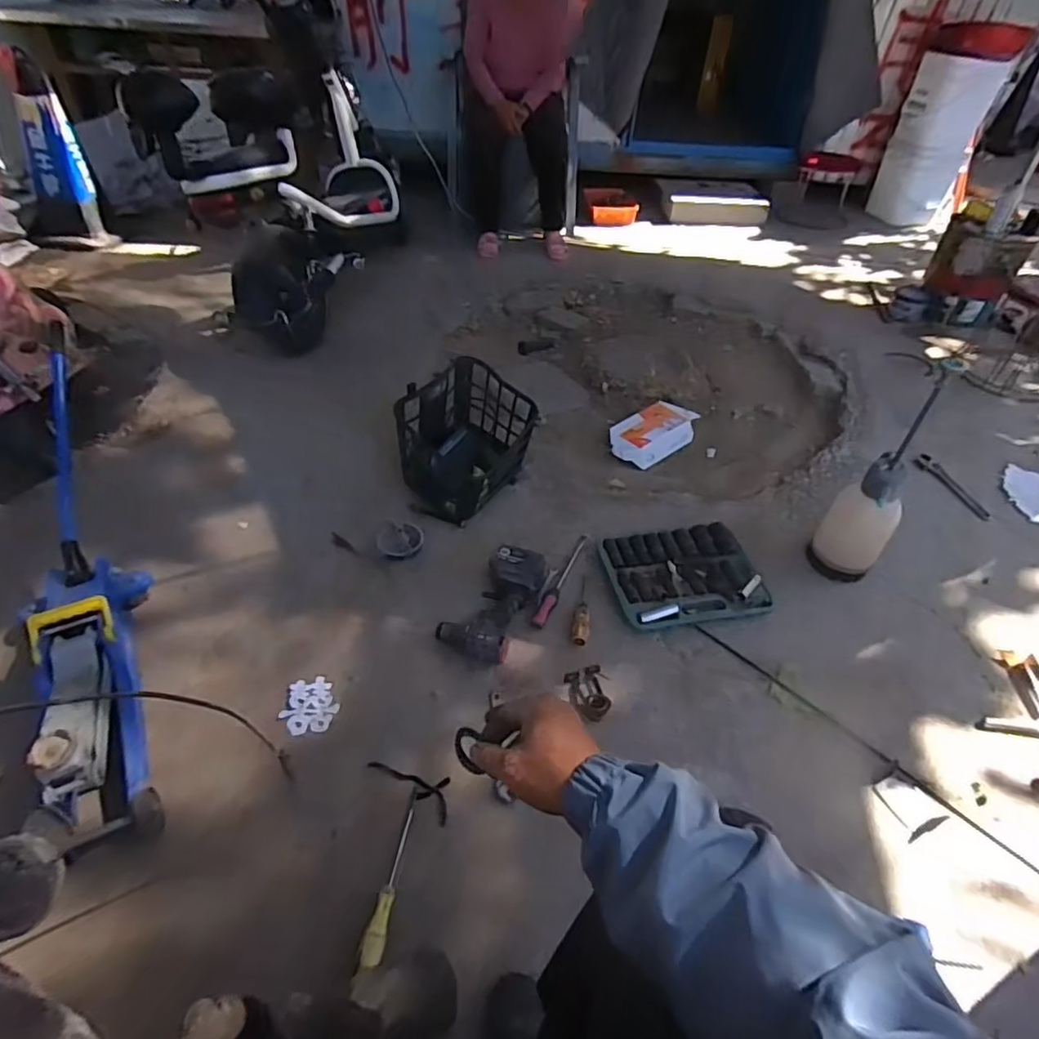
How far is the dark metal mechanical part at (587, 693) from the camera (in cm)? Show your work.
Edges: (579, 669), (597, 722)
True size across the line of sight ≈ 9.9 cm
Apparent size = √((597 − 579)² + (722 − 669)²) = 56 px
Focal length ≈ 600 px
Distance from the camera = focal length × true size / apparent size = 600 × 9.9 / 56 = 106.1 cm
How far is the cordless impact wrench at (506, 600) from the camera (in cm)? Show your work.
Edges: (523, 548), (462, 655)
True size across the line of sight ≈ 24.2 cm
Apparent size = √((523 − 462)² + (655 − 548)²) = 123 px
Distance from the camera = focal length × true size / apparent size = 600 × 24.2 / 123 = 118.0 cm
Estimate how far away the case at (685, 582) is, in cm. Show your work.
Edges: (609, 586), (753, 564)
True size across the line of sight ≈ 30.4 cm
Apparent size = √((753 − 609)² + (586 − 564)²) = 146 px
Distance from the camera = focal length × true size / apparent size = 600 × 30.4 / 146 = 124.9 cm
